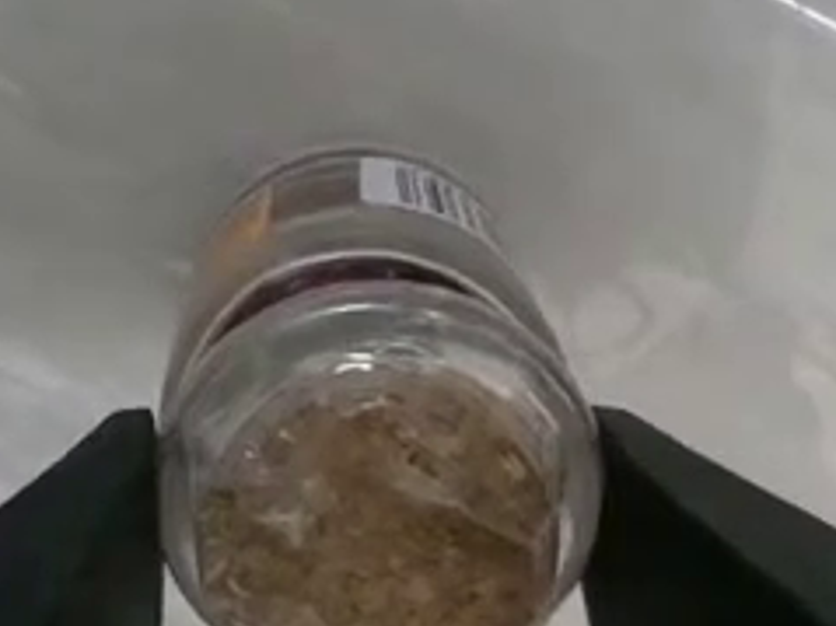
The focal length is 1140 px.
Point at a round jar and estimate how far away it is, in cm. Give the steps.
Position in the image: (379, 463)
Edges: (166, 421), (589, 421)
Size in the image = 589 - 166 = 423 px
True size ≈ 3.6 cm
Depth = focal length * true size / size in the image = 1140 * 3.6 / 423 = 9.7 cm
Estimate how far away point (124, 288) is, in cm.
14.9
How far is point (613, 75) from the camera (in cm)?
13.9
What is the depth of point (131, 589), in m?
0.083
